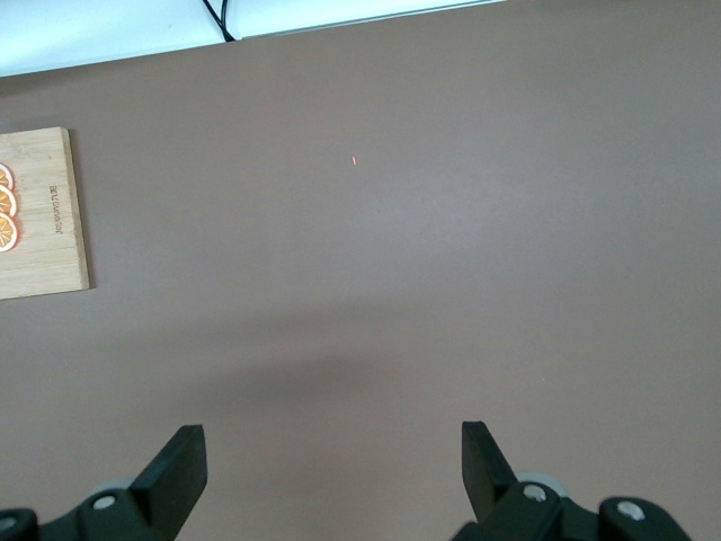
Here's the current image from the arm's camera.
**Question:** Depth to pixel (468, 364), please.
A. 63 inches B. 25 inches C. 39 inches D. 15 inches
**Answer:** B

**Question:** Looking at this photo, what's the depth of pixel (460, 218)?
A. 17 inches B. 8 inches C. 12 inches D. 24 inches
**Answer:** D

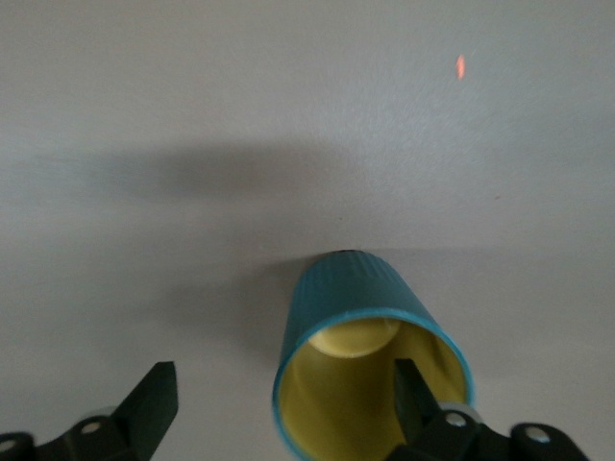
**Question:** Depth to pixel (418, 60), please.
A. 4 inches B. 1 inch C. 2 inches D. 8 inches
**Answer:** D

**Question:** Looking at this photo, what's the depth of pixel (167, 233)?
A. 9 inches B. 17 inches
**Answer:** A

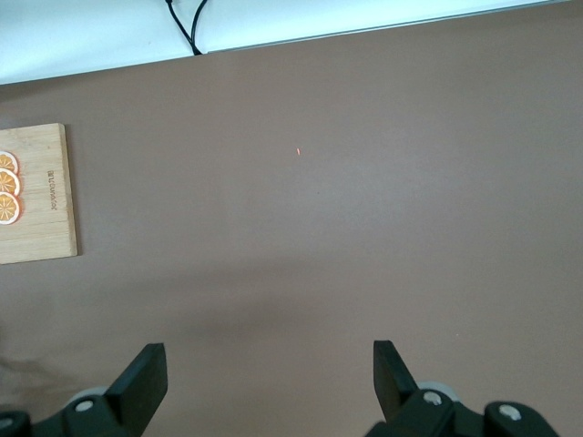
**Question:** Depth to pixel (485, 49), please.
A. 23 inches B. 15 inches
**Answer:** A

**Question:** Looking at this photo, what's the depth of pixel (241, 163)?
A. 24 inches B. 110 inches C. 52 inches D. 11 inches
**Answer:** A

